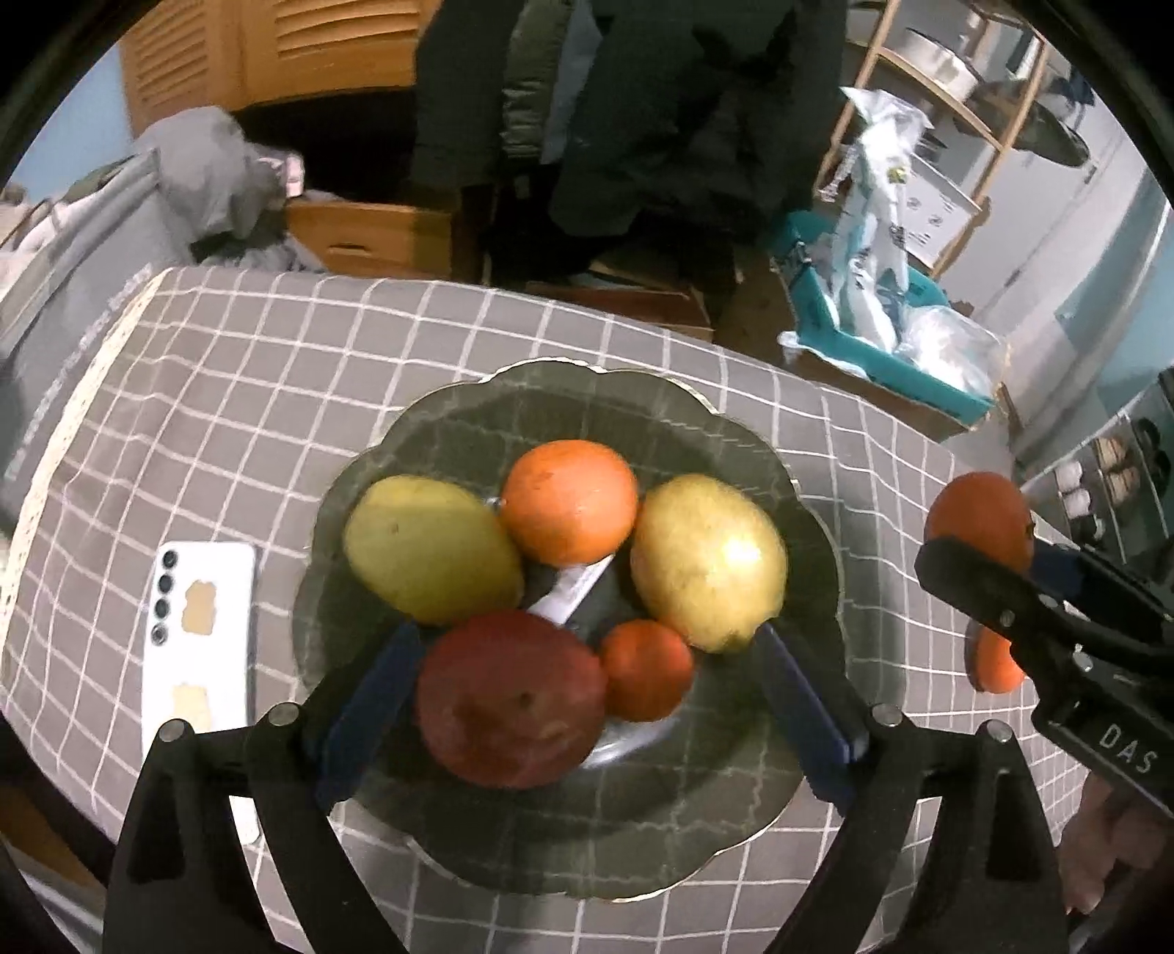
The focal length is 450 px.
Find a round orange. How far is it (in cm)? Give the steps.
Pixel: (569, 503)
Opposite edges: (500, 504), (638, 504)
Size in pixels = 638 − 500 = 138 px
True size ≈ 6.0 cm
Depth = focal length × true size ÷ size in pixels = 450 × 6.0 ÷ 138 = 19.6 cm
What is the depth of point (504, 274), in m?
0.702
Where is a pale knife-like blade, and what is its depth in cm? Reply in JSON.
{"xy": [573, 591], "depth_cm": 22.0}
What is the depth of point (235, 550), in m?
0.188
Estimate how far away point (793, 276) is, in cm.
44.7
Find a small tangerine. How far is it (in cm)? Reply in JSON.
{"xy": [646, 668], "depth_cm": 16.9}
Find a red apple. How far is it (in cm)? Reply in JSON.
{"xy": [507, 698], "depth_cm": 13.8}
